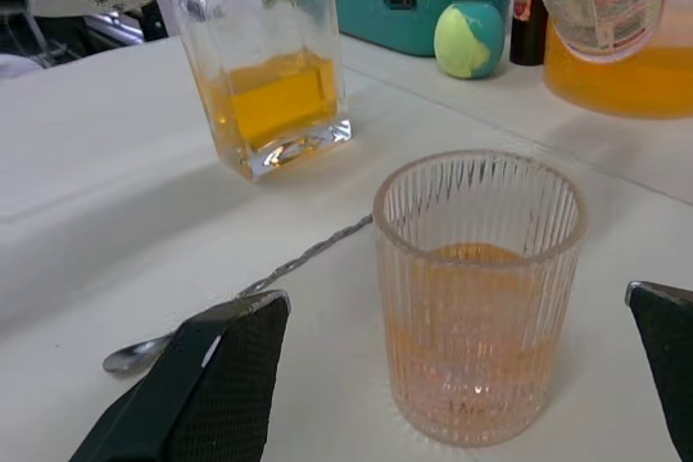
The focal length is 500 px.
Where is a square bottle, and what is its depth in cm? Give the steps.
Location: (263, 78)
Endpoints: (195, 81), (336, 30)
Apparent span = √((336 − 195)² + (81 − 30)²) = 150 px
True span ≈ 10.1 cm
Depth = focal length × true span / apparent span = 500 × 10.1 / 150 = 33.7 cm
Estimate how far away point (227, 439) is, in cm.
7.1
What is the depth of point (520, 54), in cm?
50.1
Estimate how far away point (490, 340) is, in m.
0.163
